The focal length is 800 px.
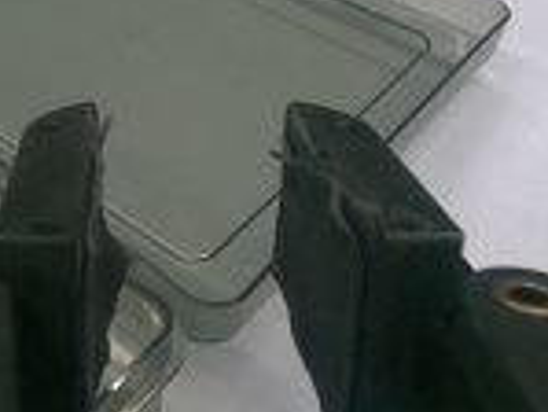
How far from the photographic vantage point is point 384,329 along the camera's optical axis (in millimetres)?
77

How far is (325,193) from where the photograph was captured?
3.34 inches

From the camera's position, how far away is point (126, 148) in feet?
0.65

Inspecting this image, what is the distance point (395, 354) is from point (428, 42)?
0.18m

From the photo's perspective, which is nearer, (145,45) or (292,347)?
(292,347)

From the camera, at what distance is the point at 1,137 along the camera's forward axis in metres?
0.19

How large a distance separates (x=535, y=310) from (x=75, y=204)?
0.135 ft

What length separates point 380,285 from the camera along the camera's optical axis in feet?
0.25

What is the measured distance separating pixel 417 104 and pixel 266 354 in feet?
0.27

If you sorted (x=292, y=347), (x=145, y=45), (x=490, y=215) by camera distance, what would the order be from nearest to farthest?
(x=292, y=347) < (x=490, y=215) < (x=145, y=45)

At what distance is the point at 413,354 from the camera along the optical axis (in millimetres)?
79

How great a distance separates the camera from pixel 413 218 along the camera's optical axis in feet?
0.25

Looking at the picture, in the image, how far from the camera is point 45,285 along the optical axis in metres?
0.07

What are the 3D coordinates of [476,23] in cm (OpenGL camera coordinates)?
(5.8, 5.4, -24.6)

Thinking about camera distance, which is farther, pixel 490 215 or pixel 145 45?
pixel 145 45

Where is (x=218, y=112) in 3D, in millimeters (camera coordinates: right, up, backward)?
(-15, 25, -211)

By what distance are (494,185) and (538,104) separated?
0.04 metres

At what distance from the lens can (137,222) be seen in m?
0.18

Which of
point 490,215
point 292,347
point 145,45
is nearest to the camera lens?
point 292,347

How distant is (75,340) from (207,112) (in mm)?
143

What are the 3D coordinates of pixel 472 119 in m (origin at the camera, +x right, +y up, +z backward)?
(0.051, 0.023, -0.223)
